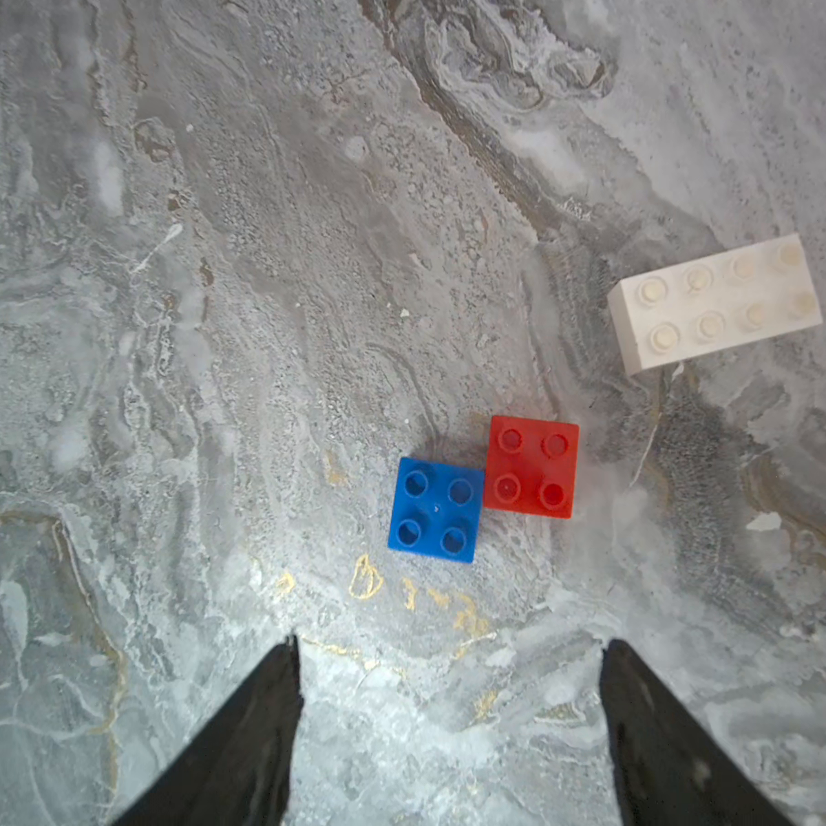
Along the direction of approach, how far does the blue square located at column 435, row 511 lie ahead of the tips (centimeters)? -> 7.1 cm
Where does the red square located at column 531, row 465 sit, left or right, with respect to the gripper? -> Right
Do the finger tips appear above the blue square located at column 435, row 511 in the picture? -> No
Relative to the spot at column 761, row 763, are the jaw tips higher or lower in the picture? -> Higher
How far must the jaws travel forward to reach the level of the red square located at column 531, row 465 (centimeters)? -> 7.7 cm
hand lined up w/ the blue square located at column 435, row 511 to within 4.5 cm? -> Yes
